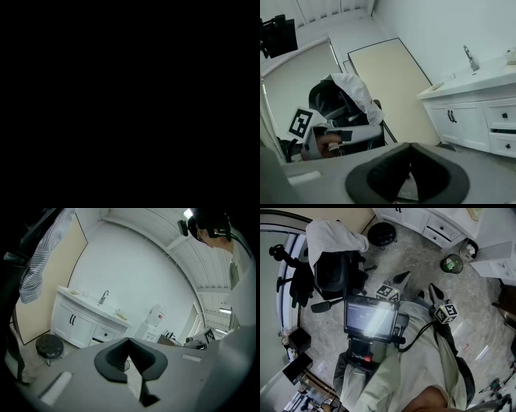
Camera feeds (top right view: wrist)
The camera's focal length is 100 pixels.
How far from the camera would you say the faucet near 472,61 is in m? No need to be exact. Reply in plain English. 0.64 m from the camera.
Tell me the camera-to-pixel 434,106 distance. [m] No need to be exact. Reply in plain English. 0.91 m from the camera.
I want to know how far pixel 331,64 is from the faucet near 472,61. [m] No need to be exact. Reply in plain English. approx 2.15 m
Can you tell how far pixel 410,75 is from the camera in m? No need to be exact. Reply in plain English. Roughly 1.43 m from the viewpoint.
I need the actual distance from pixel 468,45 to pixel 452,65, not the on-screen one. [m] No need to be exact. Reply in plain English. About 0.30 m, straight-line.
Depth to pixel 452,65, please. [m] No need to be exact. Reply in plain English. About 0.95 m from the camera.
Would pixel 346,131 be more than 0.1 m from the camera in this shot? Yep
